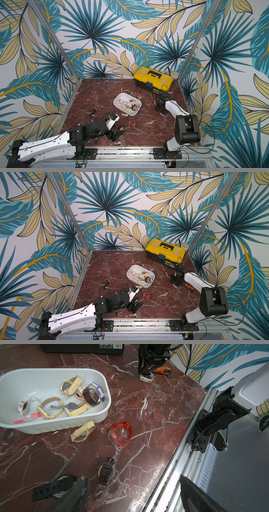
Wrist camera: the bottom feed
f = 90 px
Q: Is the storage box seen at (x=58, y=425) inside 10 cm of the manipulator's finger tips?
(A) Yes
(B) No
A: B
